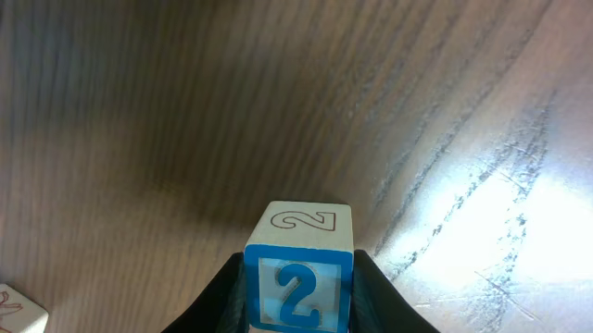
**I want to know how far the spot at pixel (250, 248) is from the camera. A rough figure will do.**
Close to 8 cm.

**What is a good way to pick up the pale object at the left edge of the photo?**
Gently grip two opposite sides.

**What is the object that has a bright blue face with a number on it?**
It is a toy number block.

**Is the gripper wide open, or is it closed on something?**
The gripper is closed on a block.

